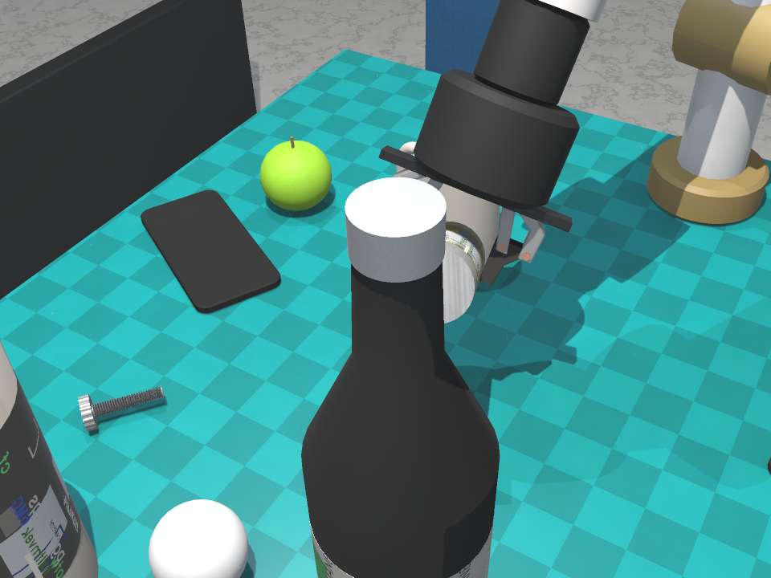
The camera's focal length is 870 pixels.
The image puts the bottle at (x=399, y=411) at a depth of 29 centimeters.
The image puts the ball at (x=198, y=543) at a depth of 46 centimeters.
The image puts point (x=437, y=274) at a depth of 26 centimeters.
The image puts the phone at (x=210, y=250) at a depth of 71 centimeters.
The image puts point (x=765, y=113) at a depth of 261 centimeters.
The image puts the bolt at (x=113, y=405) at a depth of 58 centimeters.
Of point (x=144, y=558) and point (x=472, y=311), the camera is farther from point (x=472, y=311).
